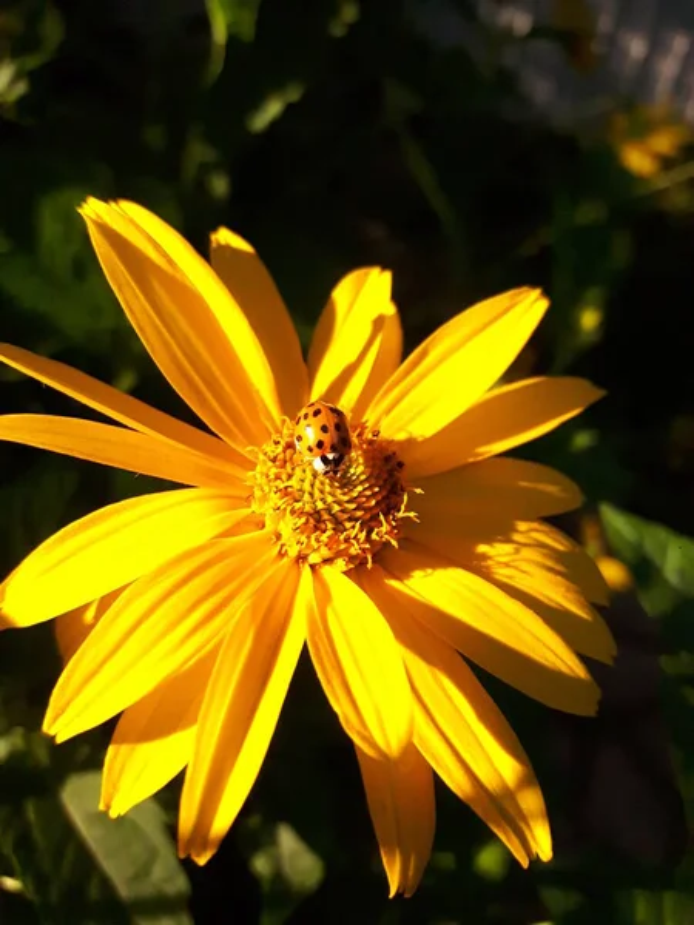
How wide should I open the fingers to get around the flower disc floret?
16 mm
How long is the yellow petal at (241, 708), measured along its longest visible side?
27 mm
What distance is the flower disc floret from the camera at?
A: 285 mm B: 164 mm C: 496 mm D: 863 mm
B
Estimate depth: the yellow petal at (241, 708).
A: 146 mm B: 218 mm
A
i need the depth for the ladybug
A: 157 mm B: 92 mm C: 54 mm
A
